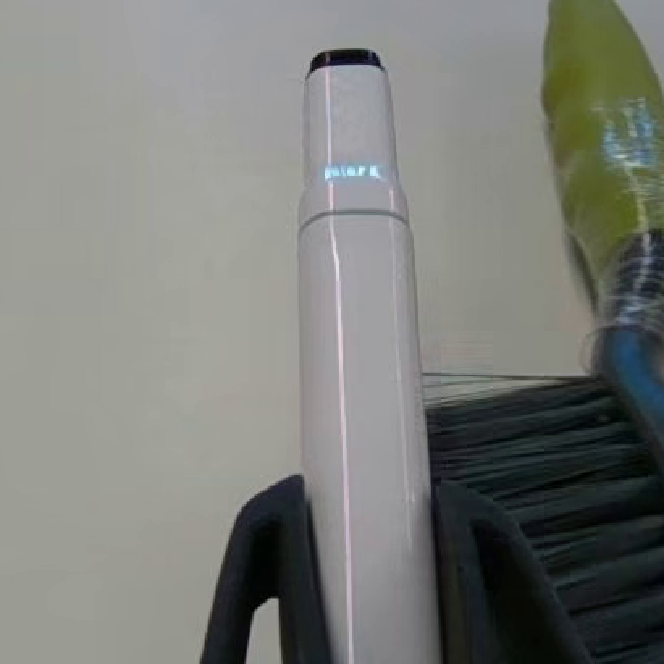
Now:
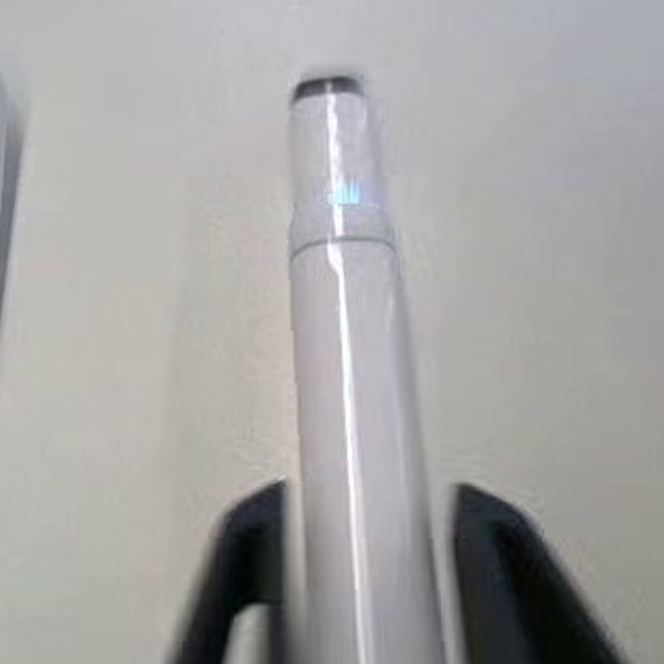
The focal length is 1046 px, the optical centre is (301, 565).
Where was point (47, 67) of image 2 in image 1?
out of view
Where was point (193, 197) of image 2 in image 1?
out of view
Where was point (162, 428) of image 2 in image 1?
out of view
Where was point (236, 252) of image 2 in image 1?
out of view
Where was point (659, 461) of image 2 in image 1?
out of view
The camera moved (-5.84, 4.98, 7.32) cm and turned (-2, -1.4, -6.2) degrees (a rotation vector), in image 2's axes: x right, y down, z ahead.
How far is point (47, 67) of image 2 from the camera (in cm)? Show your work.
Match in image 1: out of view, so can't triangulate
Estimated depth ≈ 19.0 cm
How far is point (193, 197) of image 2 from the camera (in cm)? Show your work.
Match in image 1: out of view, so can't triangulate
Estimated depth ≈ 17.2 cm
